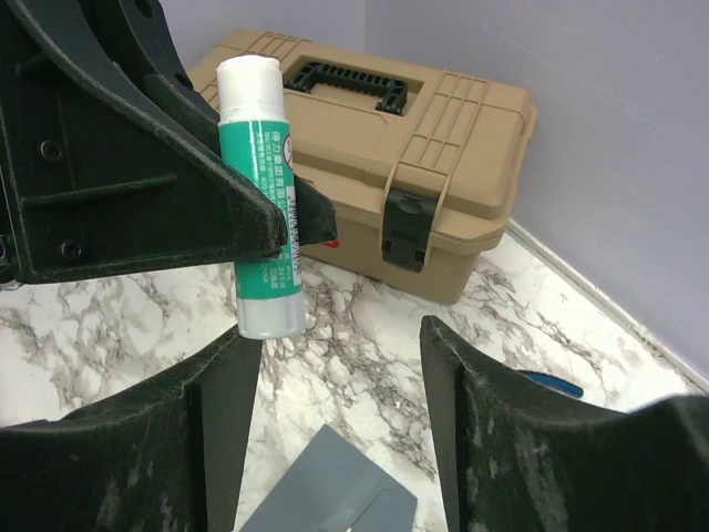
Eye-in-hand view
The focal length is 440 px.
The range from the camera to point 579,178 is 22.1 inches.
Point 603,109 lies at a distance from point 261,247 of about 20.6 inches.
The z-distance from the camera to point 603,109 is 19.4 inches.
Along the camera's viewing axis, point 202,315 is 23.2 inches out.
